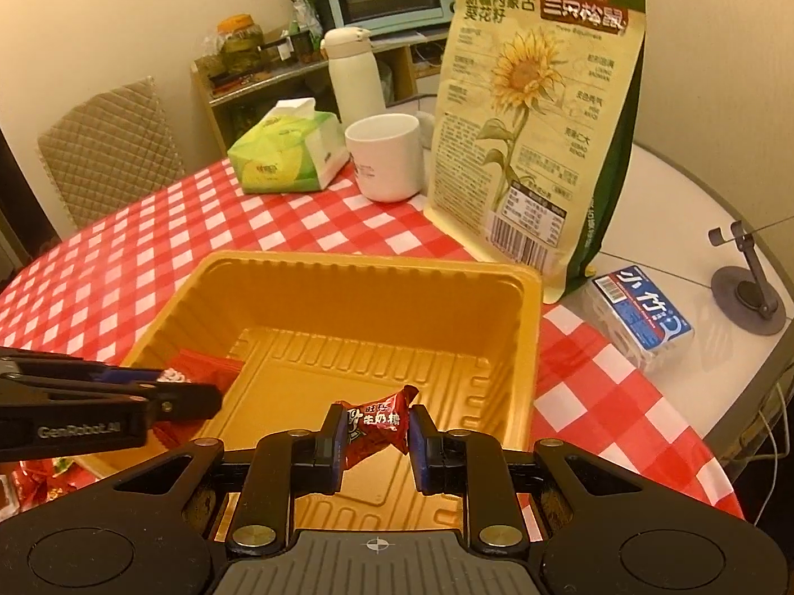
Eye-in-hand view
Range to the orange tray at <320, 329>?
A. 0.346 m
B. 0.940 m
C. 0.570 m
A.

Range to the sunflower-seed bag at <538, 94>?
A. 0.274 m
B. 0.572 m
A.

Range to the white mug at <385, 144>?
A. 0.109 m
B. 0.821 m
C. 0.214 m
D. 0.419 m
D.

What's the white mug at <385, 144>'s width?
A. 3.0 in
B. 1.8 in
A.

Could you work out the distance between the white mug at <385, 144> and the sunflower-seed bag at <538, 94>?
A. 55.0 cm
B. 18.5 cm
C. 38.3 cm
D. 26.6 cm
B.

